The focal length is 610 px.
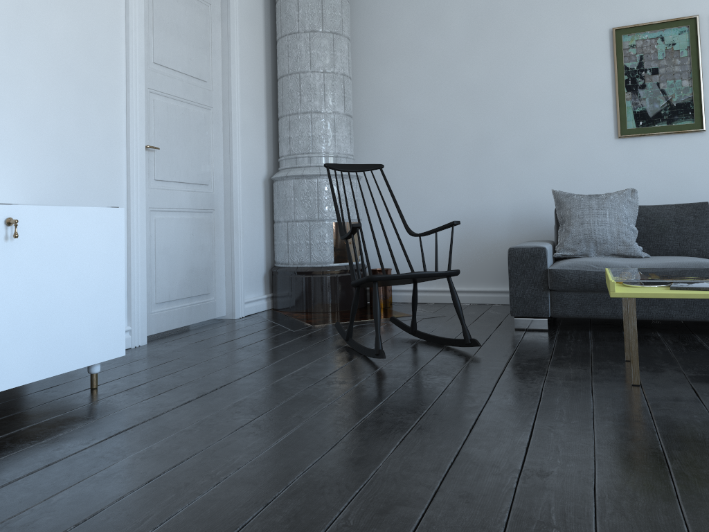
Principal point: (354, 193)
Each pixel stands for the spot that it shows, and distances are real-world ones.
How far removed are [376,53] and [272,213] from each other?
5.24 ft

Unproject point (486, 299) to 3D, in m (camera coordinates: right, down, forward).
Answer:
(1.02, 0.82, 4.71)

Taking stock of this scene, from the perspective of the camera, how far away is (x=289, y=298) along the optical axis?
4.56 metres

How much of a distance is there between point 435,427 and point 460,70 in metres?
3.51

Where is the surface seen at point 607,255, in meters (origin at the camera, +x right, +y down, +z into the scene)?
(1.57, 0.39, 3.79)

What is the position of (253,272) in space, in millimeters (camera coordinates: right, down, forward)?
(-764, 597, 4594)

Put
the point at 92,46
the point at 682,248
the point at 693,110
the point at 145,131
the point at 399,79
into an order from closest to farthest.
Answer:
the point at 92,46
the point at 145,131
the point at 682,248
the point at 693,110
the point at 399,79

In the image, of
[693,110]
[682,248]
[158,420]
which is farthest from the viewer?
[693,110]

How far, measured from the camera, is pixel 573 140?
4.55 m

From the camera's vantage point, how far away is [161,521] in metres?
1.31

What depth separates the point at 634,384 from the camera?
229 cm

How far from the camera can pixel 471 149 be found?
4822 millimetres

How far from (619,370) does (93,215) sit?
2224mm

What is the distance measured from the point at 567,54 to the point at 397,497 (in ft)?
12.9

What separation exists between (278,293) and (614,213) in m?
2.45

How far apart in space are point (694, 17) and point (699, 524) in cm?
396

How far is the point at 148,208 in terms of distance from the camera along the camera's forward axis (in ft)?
11.8

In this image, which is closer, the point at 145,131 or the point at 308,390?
the point at 308,390

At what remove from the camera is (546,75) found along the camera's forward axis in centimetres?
464

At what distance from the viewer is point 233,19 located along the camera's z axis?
4447 mm

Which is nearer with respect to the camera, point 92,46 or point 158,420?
point 158,420

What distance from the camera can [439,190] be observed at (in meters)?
4.90

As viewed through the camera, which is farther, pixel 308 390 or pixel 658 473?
pixel 308 390
